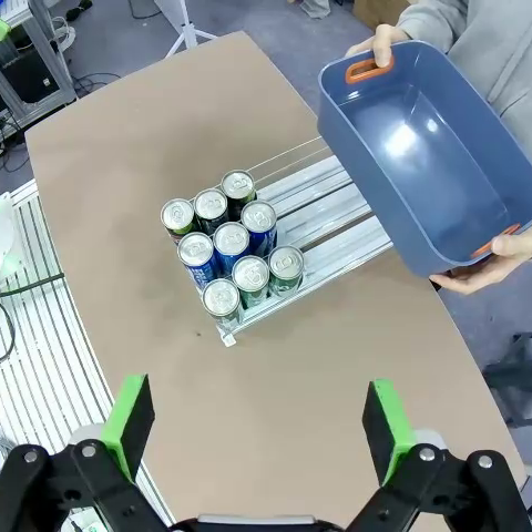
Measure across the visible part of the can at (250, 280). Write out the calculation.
True size ≈ 4.6 cm
Opposite edges: (237, 286), (268, 274)
Size in pixels = √((268 - 237)² + (286 - 274)²) = 33 px
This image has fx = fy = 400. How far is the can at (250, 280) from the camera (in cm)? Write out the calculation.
Distance from the camera = focal length · true size / size in pixels = 400 · 4.6 / 33 = 55.8 cm
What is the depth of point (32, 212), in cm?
89.9
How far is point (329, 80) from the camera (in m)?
0.444
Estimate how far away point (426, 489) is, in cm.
7.9
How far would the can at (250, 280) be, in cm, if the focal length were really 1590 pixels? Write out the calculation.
Distance from the camera = focal length · true size / size in pixels = 1590 · 4.6 / 33 = 221.6 cm
